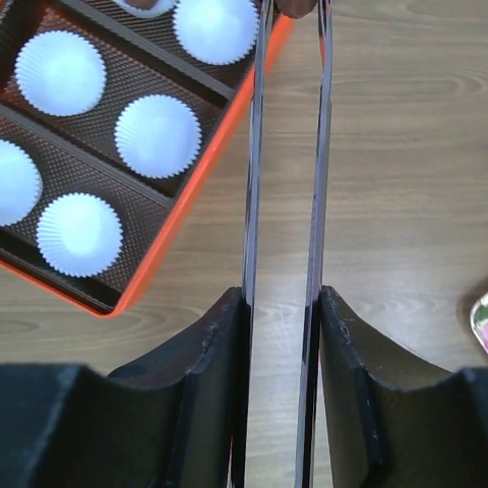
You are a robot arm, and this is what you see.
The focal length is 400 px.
grip width for the light white paper cups: 7.1 centimeters.
the light white paper cups distance from lens: 33.5 centimeters.
